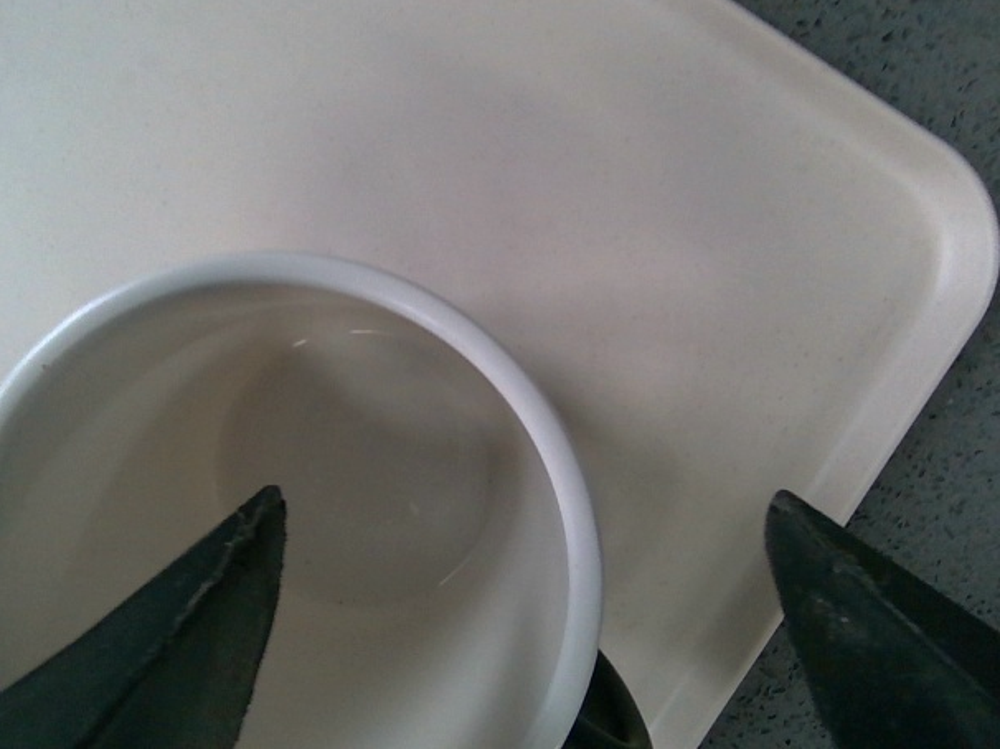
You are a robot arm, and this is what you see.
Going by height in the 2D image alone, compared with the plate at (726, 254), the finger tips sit lower.
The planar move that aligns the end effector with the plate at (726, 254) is 0.062 metres right and 0.005 metres up.
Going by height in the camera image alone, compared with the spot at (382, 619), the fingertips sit higher.
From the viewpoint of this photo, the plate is 0.181 metres away.
